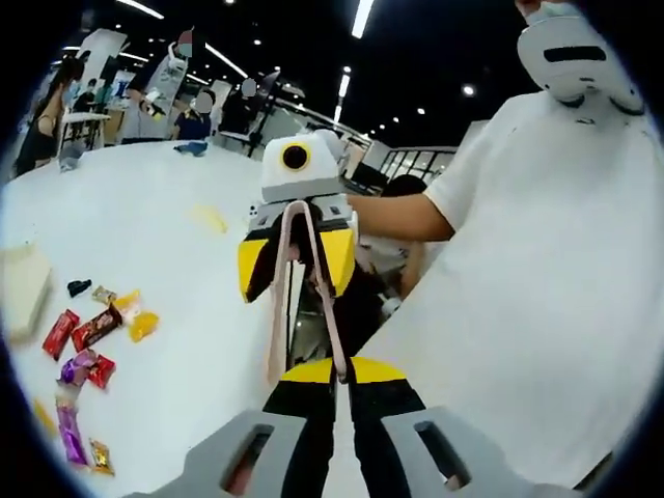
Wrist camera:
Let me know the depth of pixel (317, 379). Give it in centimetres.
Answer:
approximately 8 cm
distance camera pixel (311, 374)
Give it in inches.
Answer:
approximately 3 in
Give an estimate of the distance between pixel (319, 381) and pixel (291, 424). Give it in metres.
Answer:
approximately 0.03 m
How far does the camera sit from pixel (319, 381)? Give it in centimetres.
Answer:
approximately 8 cm
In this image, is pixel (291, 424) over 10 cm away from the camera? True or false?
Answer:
false
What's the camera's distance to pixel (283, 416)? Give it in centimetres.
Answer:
approximately 5 cm
